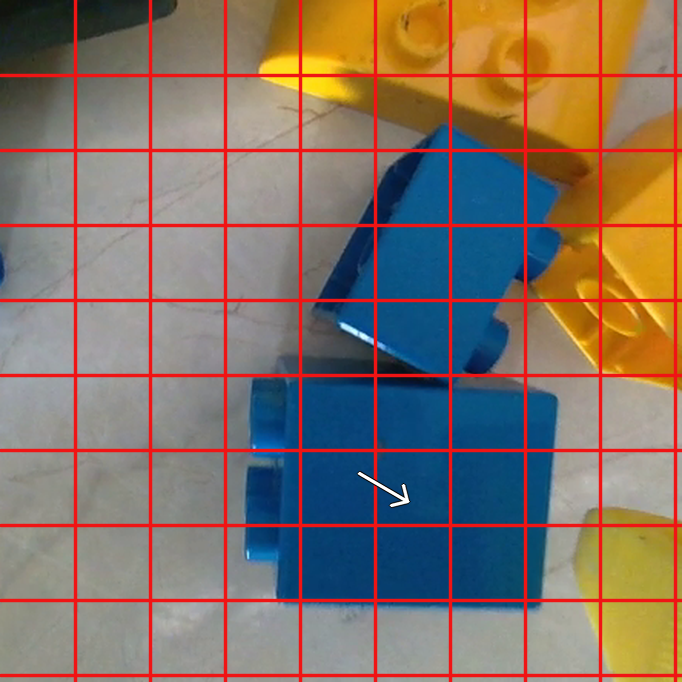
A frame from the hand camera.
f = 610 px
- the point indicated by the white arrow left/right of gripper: right
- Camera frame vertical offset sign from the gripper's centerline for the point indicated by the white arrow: up
